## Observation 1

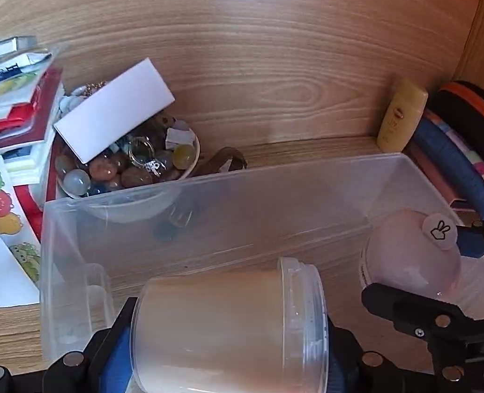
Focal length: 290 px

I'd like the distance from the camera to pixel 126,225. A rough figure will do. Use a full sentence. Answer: Pixel 126,225 appears at a camera distance of 170 millimetres.
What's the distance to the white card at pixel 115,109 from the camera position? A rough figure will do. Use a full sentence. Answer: Measured from the camera, the white card at pixel 115,109 is 156 millimetres away.
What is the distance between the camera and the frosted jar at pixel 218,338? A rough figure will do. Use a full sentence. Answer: The camera is separated from the frosted jar at pixel 218,338 by 82 millimetres.
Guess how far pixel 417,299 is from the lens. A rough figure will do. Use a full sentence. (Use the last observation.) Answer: The z-distance from the camera to pixel 417,299 is 108 millimetres.
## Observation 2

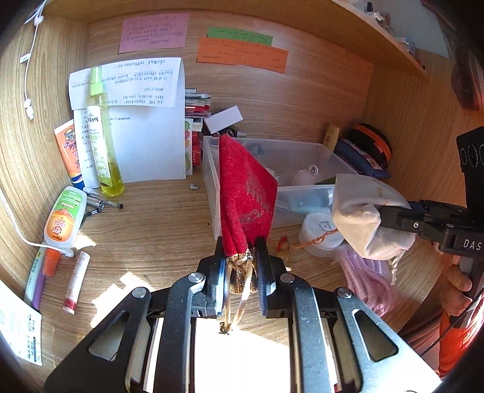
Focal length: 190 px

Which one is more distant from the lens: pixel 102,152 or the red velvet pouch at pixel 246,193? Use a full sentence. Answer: From the camera's viewpoint, the farther of pixel 102,152 and the red velvet pouch at pixel 246,193 is pixel 102,152.
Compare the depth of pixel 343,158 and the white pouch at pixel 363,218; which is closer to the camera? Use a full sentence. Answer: Comparing pixel 343,158 and the white pouch at pixel 363,218, the smaller distance from the camera belongs to the white pouch at pixel 363,218.
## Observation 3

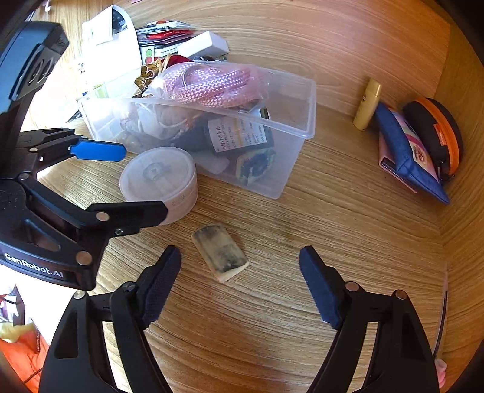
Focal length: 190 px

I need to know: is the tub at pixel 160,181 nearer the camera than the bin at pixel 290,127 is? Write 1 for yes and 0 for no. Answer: 0
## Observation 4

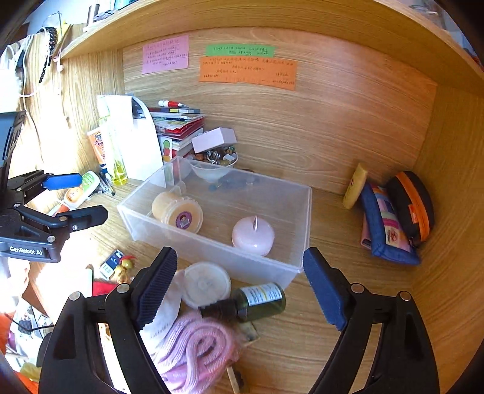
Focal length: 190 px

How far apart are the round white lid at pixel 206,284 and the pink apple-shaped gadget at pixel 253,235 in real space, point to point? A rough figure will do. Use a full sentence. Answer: The distance from the round white lid at pixel 206,284 to the pink apple-shaped gadget at pixel 253,235 is 92 millimetres.
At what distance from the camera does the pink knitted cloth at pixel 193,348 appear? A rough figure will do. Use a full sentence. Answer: From the lens, the pink knitted cloth at pixel 193,348 is about 147 millimetres away.
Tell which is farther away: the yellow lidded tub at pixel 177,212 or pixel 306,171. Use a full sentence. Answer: Checking the yellow lidded tub at pixel 177,212 against pixel 306,171, the farther from the camera turns out to be pixel 306,171.
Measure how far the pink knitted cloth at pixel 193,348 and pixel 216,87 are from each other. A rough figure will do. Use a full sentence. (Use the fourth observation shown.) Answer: Measured point to point, the pink knitted cloth at pixel 193,348 and pixel 216,87 are 451 millimetres apart.
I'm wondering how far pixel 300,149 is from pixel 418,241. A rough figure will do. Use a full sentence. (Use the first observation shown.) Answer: The vector from pixel 418,241 to pixel 300,149 has a length of 212 millimetres.
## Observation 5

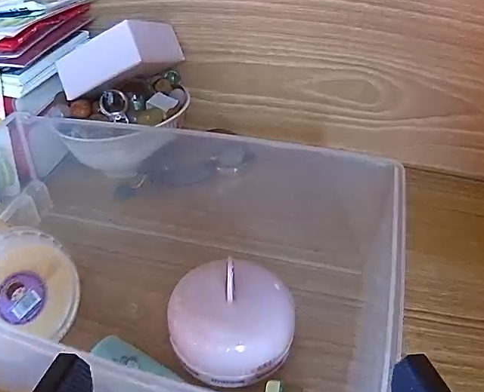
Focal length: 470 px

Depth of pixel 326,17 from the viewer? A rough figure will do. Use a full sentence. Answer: The estimated depth of pixel 326,17 from the camera is 328 millimetres.
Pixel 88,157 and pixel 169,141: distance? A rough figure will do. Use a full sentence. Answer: As the crow flies, pixel 88,157 to pixel 169,141 is 78 millimetres.
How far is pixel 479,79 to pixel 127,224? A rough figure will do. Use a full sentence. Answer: The distance from pixel 479,79 to pixel 127,224 is 282 millimetres.
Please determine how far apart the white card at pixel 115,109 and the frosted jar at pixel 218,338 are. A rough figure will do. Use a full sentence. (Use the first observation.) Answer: The white card at pixel 115,109 and the frosted jar at pixel 218,338 sit about 141 millimetres from each other.
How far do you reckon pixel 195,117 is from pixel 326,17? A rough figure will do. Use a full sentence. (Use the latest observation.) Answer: The real-world distance between pixel 195,117 and pixel 326,17 is approximately 143 millimetres.
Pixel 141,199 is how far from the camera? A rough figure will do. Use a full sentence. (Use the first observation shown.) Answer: From the lens, pixel 141,199 is about 152 millimetres away.
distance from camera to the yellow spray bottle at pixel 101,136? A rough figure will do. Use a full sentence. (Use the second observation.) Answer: Relative to the camera, the yellow spray bottle at pixel 101,136 sits at a depth of 205 millimetres.
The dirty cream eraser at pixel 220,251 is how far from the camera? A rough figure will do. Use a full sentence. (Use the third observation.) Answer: In camera coordinates, the dirty cream eraser at pixel 220,251 has a depth of 120 millimetres.
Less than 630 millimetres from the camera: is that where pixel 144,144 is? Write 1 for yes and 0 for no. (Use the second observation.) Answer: 1
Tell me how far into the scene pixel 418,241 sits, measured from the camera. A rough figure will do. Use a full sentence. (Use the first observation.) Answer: Pixel 418,241 lies at roughly 125 millimetres from the camera.
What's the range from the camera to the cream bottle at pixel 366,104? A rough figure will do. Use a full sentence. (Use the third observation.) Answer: The distance from the camera to the cream bottle at pixel 366,104 comes out to 233 millimetres.
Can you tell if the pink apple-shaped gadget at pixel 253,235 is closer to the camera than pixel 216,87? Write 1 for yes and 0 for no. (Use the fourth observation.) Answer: 1
